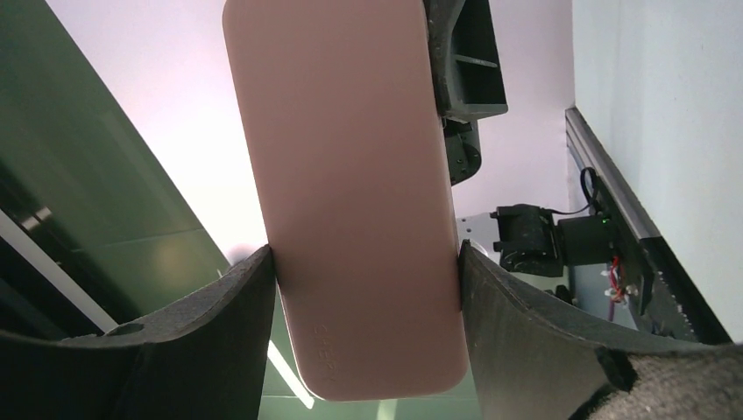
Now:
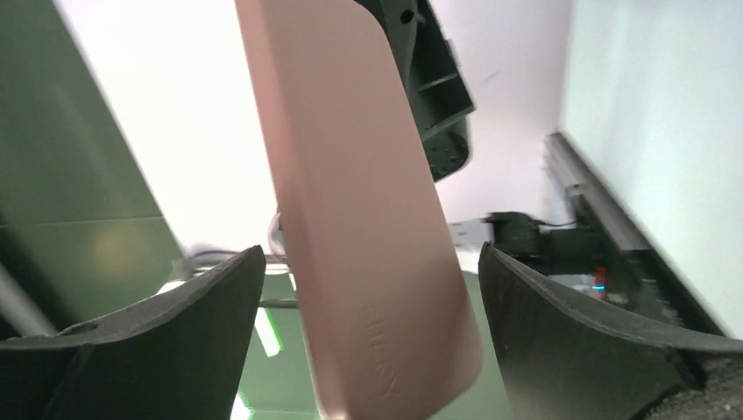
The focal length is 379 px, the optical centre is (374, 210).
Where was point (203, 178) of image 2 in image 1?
[233, 191]
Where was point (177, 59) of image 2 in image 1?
[191, 84]
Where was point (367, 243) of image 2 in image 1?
moved
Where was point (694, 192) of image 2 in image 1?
[687, 182]
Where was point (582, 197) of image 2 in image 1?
[597, 180]
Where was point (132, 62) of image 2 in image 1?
[154, 93]
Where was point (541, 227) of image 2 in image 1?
[555, 217]
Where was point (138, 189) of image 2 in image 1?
[181, 205]
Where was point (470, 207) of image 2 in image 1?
[493, 192]
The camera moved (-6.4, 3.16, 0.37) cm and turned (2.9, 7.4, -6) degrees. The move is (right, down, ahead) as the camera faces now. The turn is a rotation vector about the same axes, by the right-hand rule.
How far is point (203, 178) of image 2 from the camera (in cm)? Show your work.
In image 1: (233, 191)
Lens distortion: small
Corrected for the turn = (233, 191) rotated by (-2.9, -7.4, 6) degrees = (177, 192)
Shift in x = 177 - 203 = -26 px
Pixels from centre = 177 - 374 = -197 px
Depth = (focal length · move right - pixels from centre · move ahead) / shift = (379 · (-6.4) - (-197) · 0.37) / (-26) = (-2425.6 - (-72.89)) / (-26) = -2352.71 / (-26) = 90.5 cm
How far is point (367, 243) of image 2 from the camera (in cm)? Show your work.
In image 1: it moved, so can't triangulate
Depth ≈ 11.7 cm
